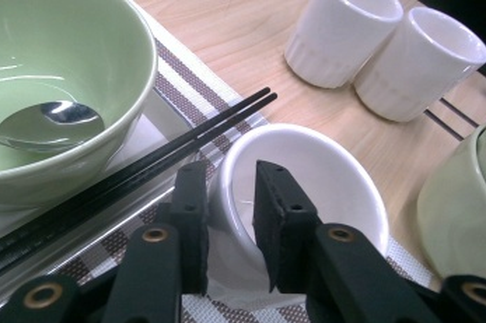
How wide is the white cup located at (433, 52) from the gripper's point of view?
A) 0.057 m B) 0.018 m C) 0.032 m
A) 0.057 m
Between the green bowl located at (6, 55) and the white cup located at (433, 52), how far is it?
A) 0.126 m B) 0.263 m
B) 0.263 m
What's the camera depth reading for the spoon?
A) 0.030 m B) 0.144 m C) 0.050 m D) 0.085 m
B) 0.144 m
